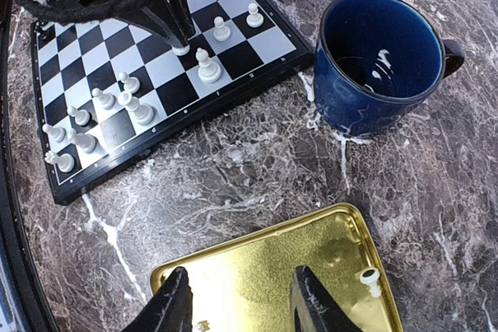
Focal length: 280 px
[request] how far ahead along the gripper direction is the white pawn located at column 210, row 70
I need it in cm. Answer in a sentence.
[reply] Along where the gripper points, the separation between its tips and the white pawn located at column 210, row 70 is 17.3 cm.
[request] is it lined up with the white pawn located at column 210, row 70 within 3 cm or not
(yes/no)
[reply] no
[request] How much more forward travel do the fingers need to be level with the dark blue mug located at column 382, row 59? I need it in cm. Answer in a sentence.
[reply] The along-axis distance from the fingertips to the dark blue mug located at column 382, row 59 works out to 16.8 cm.
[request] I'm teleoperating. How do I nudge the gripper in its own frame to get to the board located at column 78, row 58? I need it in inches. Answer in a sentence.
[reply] The hand-frame displacement from the fingertips to the board located at column 78, row 58 is 7.2 in to the left, 1.9 in up and 8.7 in forward.
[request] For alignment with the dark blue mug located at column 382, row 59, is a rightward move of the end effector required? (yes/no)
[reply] yes
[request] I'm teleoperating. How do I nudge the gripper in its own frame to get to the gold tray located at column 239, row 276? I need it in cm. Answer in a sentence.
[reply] Measured from the fingertips in the end effector's frame, the gold tray located at column 239, row 276 lies 0.1 cm to the left, 9.7 cm down and 7.3 cm forward.
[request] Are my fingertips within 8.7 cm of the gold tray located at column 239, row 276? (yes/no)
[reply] no
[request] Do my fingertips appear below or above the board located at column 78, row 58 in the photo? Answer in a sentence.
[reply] In the photo, the fingertips are below the board located at column 78, row 58.
